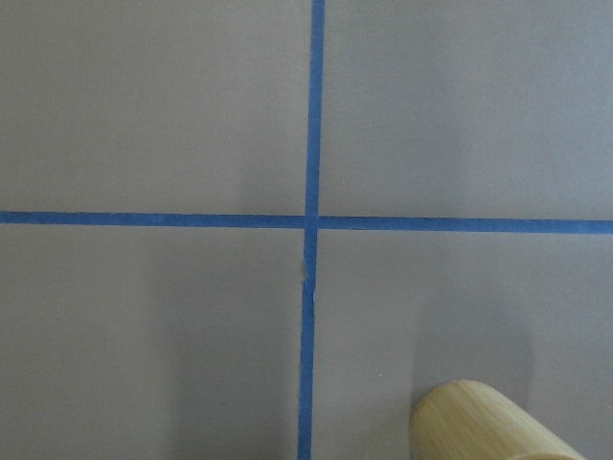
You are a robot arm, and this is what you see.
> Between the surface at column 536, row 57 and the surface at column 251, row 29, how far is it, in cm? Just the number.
22.4
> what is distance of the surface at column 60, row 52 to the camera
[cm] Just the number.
36.0
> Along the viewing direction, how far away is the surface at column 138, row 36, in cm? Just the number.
35.8
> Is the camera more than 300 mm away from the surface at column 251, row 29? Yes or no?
Yes.
